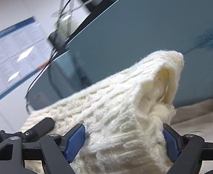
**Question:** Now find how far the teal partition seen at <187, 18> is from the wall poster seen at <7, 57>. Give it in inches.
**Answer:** 102.4 inches

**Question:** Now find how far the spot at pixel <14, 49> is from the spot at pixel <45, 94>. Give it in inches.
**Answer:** 87.2 inches

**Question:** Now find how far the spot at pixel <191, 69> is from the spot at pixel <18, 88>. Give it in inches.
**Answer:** 97.9 inches

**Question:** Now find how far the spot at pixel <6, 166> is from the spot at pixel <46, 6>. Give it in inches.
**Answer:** 127.1 inches

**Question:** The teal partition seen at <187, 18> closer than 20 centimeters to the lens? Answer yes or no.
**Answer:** no

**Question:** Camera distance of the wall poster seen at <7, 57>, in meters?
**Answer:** Roughly 2.303 meters.

